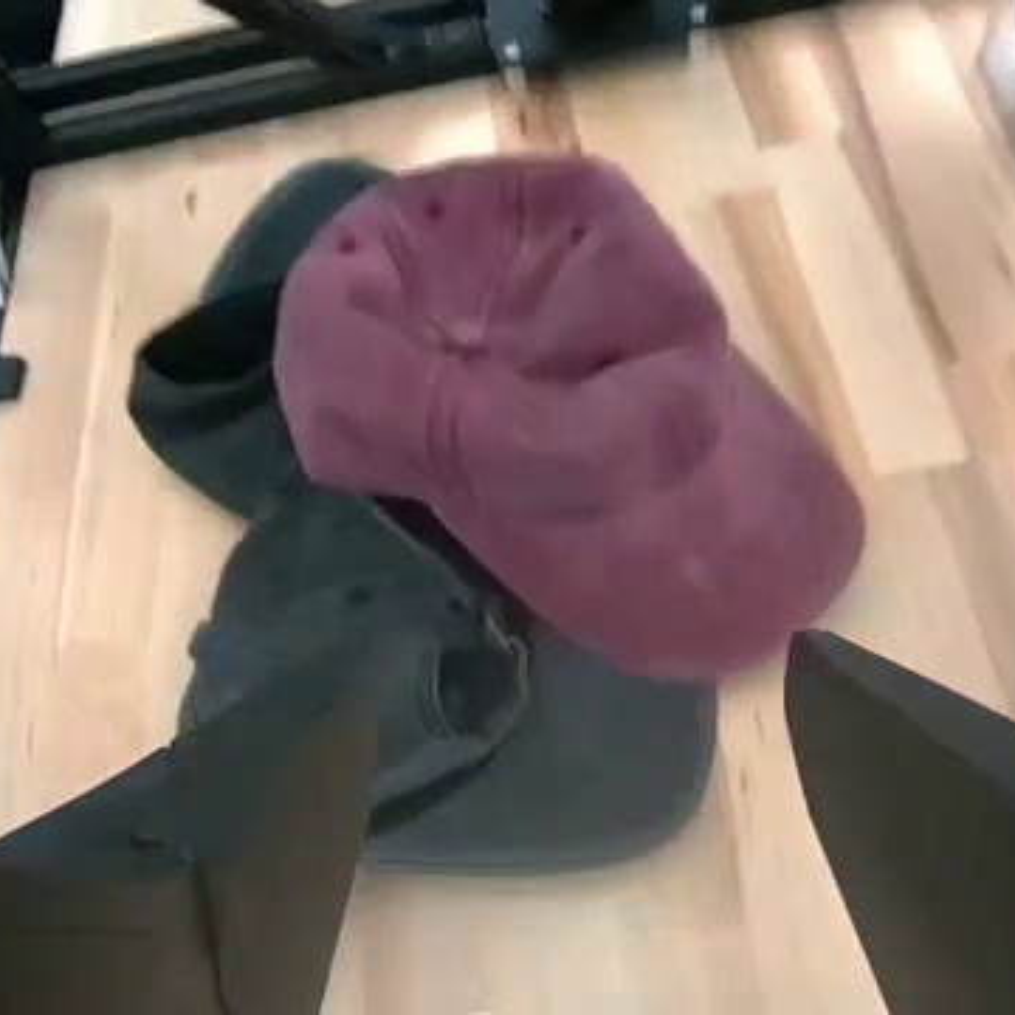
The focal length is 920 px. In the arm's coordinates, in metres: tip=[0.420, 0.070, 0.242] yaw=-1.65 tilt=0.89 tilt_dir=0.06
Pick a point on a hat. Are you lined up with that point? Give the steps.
Hat: pixel (548, 751)
Spot straight below the gripper: (653, 911)
Error right in the picture ~ -0.034 m
Error up in the picture ~ 0.053 m
Picture right, in the arm's axes = (cos(yaw), sin(yaw)) = (cos(-1.65), sin(-1.65)) = (-0.079, -0.997)
Picture up, in the arm's axes = (-sin(yaw), cos(yaw)) = (0.997, -0.079)
Move = error right * picture right + error up * picture up = -0.034 * (-0.079, -0.997) + 0.053 * (0.997, -0.079) = (0.056, 0.030) m
Goal = tip + move = (0.420, 0.070) + (0.056, 0.030) = (0.476, 0.100) m
Distance to move = sqrt(0.056**2 + 0.030**2) = 0.064 m
Lined up (within 0.02 m)? 0.064 >= 0.02, so no
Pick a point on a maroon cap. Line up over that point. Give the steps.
Maroon cap: pixel (523, 390)
Spot straight below the gripper: (653, 911)
Error right in the picture ~ -0.033 m
Error up in the picture ~ 0.173 m
Picture right, in the arm's axes = (cos(yaw), sin(yaw)) = (cos(-1.65), sin(-1.65)) = (-0.079, -0.997)
Picture up, in the arm's axes = (-sin(yaw), cos(yaw)) = (0.997, -0.079)
Move = error right * picture right + error up * picture up = -0.033 * (-0.079, -0.997) + 0.173 * (0.997, -0.079) = (0.175, 0.019) m
Goal = tip + move = (0.420, 0.070) + (0.175, 0.019) = (0.595, 0.089) m
Distance to move = sqrt(0.175**2 + 0.019**2) = 0.176 m
Already lined up (within 0.02 m)? 0.176 >= 0.02, so no
